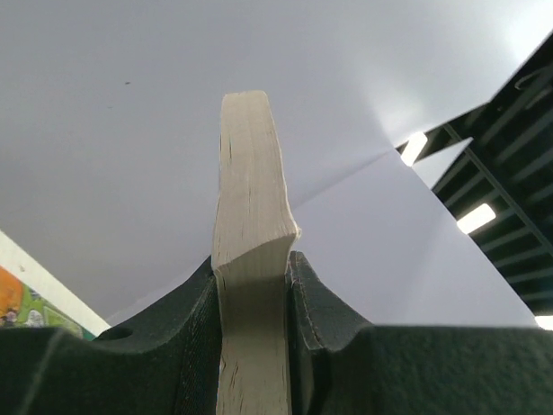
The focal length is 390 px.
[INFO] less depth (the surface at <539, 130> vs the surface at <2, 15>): the surface at <2, 15>
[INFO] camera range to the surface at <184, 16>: 317 mm
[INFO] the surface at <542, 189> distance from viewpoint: 2319 mm
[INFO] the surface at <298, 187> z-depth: 841 mm
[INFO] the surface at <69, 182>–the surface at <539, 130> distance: 2410 mm
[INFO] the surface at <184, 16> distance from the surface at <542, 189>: 2606 mm
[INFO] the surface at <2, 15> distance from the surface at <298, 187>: 639 mm
